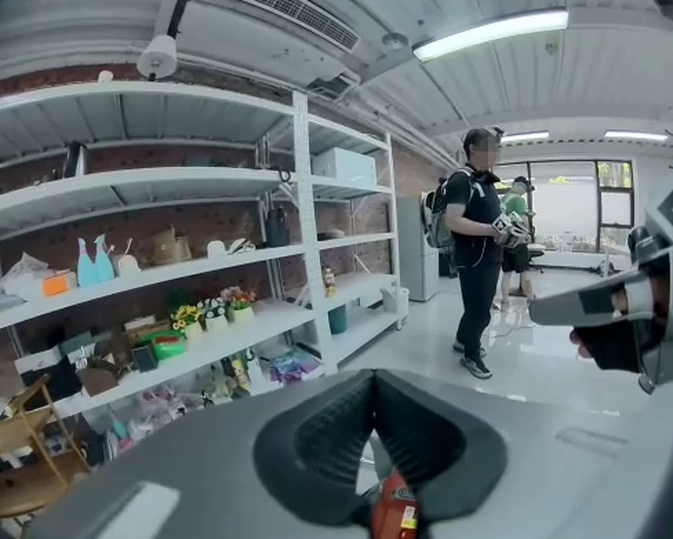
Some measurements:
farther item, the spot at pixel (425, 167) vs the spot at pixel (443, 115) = spot at pixel (425, 167)
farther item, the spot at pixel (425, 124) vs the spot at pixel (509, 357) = spot at pixel (425, 124)
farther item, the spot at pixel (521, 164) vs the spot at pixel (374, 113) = spot at pixel (521, 164)
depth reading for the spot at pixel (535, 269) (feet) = 10.7
